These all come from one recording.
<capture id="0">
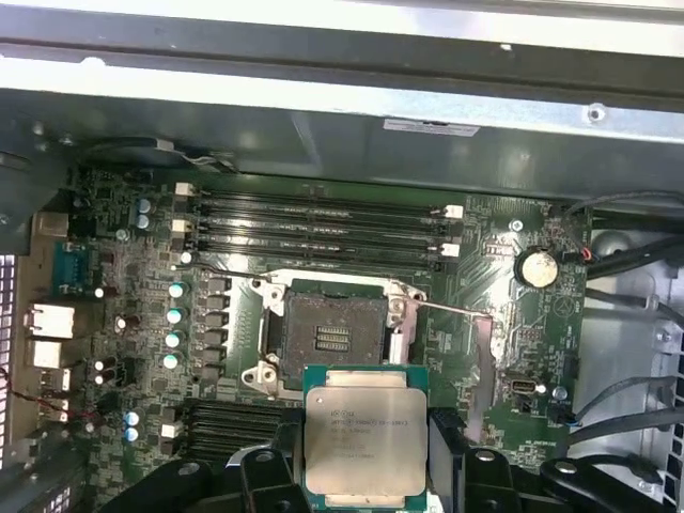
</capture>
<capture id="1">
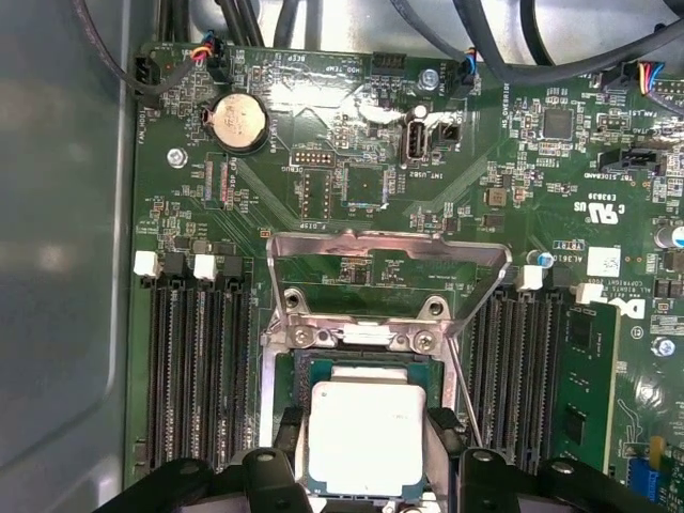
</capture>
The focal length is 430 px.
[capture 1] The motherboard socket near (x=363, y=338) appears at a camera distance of 16.2 centimetres.
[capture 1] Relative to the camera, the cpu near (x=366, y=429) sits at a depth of 15.5 centimetres.
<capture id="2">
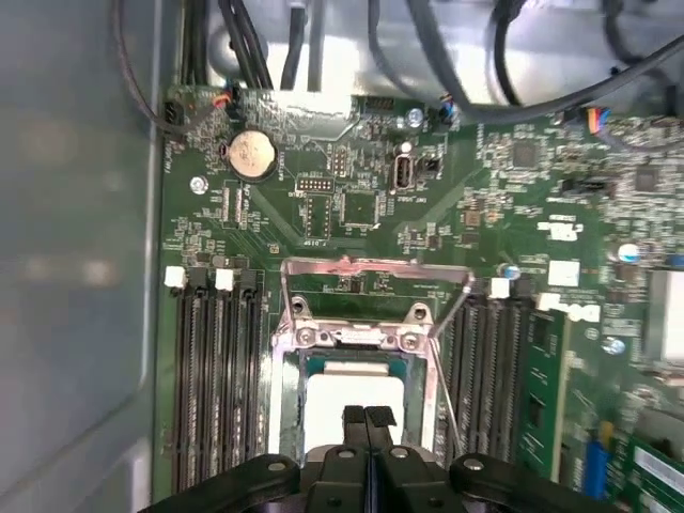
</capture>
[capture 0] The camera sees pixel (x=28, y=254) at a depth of 22.2 centimetres.
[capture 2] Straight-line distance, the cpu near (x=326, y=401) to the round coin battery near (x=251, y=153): 11.5 centimetres.
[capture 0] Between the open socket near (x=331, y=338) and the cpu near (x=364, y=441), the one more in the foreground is the cpu.
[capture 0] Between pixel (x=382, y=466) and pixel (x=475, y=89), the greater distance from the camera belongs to pixel (x=382, y=466).
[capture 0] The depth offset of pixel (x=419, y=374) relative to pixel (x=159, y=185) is -9.0 centimetres.
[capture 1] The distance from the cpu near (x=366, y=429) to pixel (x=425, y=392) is 2.6 centimetres.
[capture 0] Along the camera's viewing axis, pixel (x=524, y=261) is 24.1 centimetres out.
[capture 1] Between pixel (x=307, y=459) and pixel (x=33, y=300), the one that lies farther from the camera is pixel (x=307, y=459).
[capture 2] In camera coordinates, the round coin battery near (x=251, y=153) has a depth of 18.5 centimetres.
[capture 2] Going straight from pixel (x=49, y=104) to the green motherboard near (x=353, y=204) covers 11.8 centimetres.
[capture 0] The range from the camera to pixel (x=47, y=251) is 23.4 centimetres.
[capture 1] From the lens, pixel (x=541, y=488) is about 10.5 centimetres away.
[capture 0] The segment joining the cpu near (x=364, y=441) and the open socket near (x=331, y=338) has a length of 10.0 centimetres.
